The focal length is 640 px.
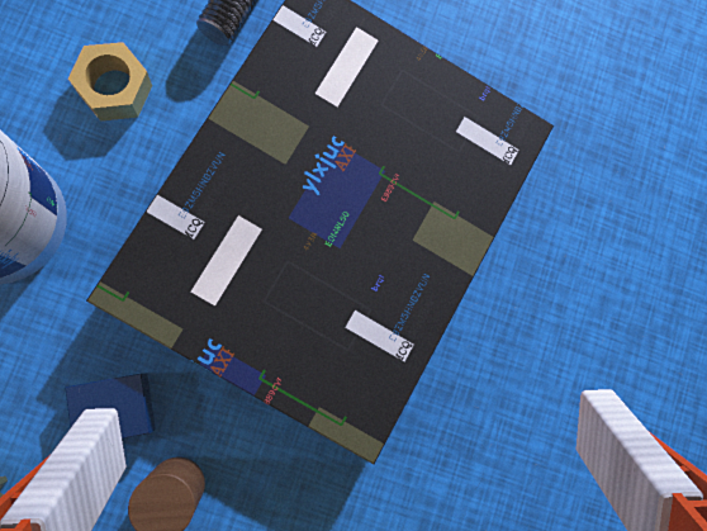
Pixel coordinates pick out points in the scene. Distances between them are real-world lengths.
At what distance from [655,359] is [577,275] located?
0.063 m

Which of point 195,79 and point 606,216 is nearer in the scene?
point 195,79

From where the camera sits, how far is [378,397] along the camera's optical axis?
292 millimetres

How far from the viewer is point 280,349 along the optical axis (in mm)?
289

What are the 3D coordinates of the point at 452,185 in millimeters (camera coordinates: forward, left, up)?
(314, -49, 39)

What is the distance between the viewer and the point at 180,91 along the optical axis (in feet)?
1.094

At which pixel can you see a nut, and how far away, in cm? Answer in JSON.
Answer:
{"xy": [103, 63], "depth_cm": 32.1}

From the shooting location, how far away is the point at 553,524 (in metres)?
0.327

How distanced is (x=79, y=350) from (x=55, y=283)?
35mm

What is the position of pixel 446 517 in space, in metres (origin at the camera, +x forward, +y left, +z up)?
(0.319, -0.047, -0.128)

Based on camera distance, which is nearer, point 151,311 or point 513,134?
point 151,311

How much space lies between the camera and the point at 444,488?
32.1cm

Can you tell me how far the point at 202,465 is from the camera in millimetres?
307

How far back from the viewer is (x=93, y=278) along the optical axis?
313mm

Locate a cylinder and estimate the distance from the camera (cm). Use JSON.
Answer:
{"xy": [166, 499], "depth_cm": 25.6}

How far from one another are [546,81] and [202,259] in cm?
21.9

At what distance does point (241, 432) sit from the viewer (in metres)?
0.311

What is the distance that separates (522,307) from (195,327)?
17.2 centimetres

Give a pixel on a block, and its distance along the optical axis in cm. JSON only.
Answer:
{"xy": [119, 397], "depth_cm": 29.0}

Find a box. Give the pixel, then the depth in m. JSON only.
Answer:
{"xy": [326, 218], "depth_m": 0.302}

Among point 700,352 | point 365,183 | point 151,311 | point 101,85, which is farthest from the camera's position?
point 700,352
